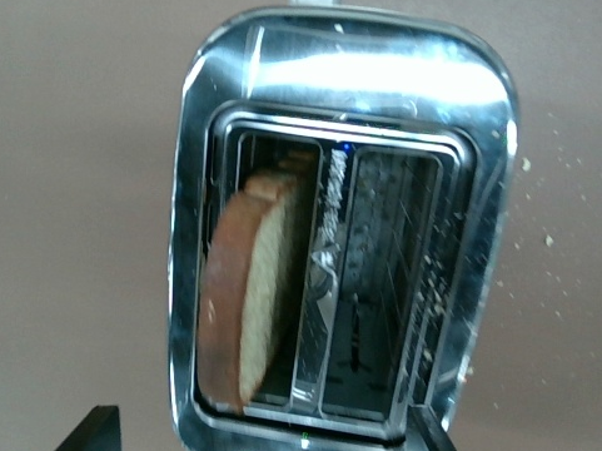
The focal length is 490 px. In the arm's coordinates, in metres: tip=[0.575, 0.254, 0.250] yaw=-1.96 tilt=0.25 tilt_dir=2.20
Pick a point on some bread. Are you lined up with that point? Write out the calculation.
Bread: at (254, 277)
Spot straight below the gripper: (295, 311)
Error right in the picture ≈ -0.013 m
Error up in the picture ≈ 0.031 m
Picture right, in the arm's axes = (cos(yaw), sin(yaw)) = (cos(-1.96), sin(-1.96)) = (-0.379, -0.925)
Picture up, in the arm's axes = (-sin(yaw), cos(yaw)) = (0.925, -0.379)
Move = error right × picture right + error up × picture up = -0.013 × (-0.379, -0.925) + 0.031 × (0.925, -0.379) = (0.034, 0.000) m
Goal = tip + move = (0.575, 0.254) + (0.034, 0.000) = (0.609, 0.254) m
Distance to move = √(0.034² + 0.000²) = 0.034 m
Lined up (within 0.02 m)? 0.034 ≥ 0.02, so no
